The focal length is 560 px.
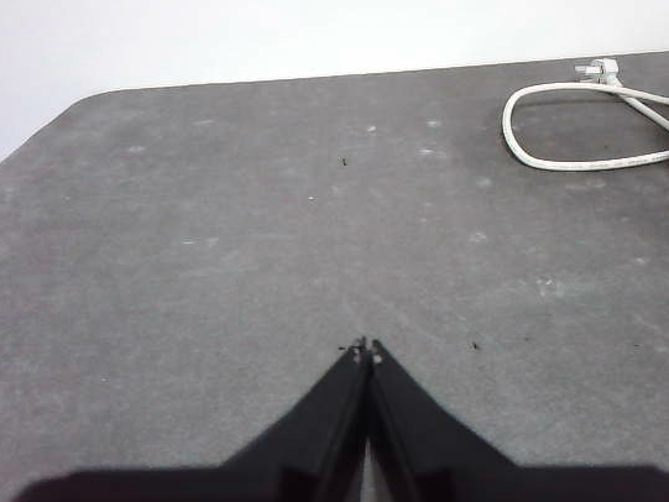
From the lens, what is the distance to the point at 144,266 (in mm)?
398

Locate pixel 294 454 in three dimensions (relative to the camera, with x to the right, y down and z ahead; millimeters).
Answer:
(-6, 30, 82)

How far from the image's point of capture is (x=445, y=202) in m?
0.436

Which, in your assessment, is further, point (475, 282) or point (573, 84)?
point (573, 84)

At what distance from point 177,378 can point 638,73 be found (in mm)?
643

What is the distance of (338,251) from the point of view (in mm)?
390

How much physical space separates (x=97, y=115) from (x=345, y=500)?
686 millimetres

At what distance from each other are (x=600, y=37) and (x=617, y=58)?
0.038m

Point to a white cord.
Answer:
(580, 134)

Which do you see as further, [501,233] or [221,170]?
[221,170]

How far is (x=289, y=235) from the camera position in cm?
41.5

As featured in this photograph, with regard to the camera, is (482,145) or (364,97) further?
(364,97)

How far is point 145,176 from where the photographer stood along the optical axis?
0.526m

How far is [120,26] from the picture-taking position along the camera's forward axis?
2.345 feet

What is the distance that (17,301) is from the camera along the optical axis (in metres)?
0.377

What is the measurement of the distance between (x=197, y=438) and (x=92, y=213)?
270 millimetres

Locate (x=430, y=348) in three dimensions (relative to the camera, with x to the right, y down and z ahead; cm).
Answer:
(5.2, 5.3, 30.3)

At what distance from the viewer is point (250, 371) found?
11.91 inches
